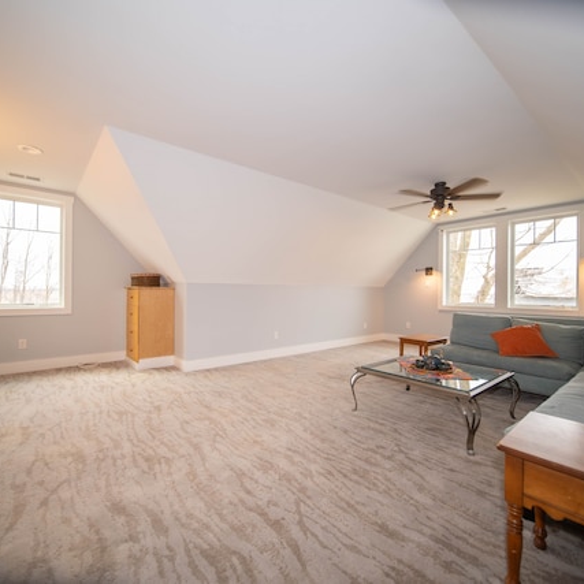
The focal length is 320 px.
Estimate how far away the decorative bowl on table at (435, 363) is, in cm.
295.8
